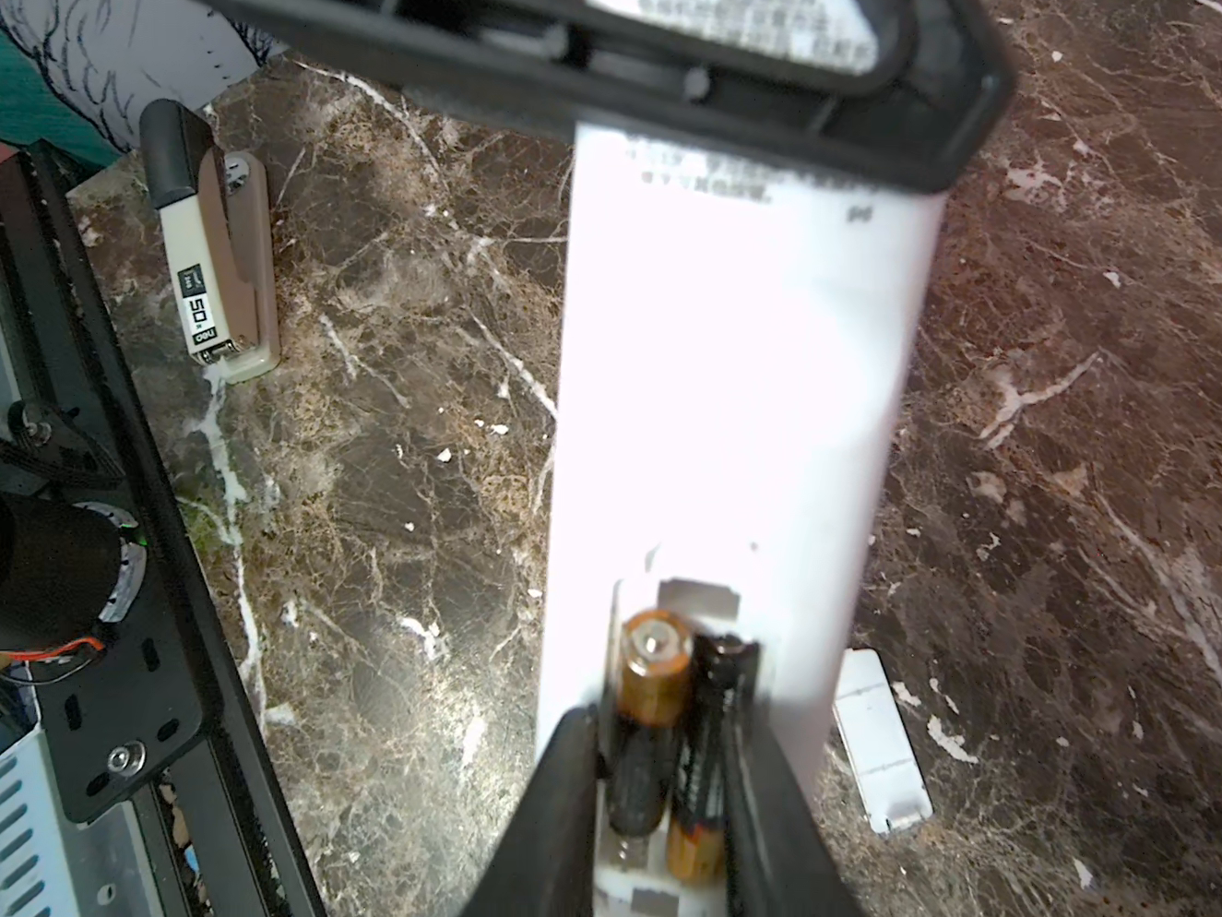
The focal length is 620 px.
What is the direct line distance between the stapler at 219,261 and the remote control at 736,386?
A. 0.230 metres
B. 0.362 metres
B
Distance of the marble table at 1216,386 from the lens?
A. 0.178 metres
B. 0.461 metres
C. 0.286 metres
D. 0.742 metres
C
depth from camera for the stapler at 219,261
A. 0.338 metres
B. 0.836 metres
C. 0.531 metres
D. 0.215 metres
A
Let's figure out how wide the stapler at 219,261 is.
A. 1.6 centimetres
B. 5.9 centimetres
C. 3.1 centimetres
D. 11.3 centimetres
B
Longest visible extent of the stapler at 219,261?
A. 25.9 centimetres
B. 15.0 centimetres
B
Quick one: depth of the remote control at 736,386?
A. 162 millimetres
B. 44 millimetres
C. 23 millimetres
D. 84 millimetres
D
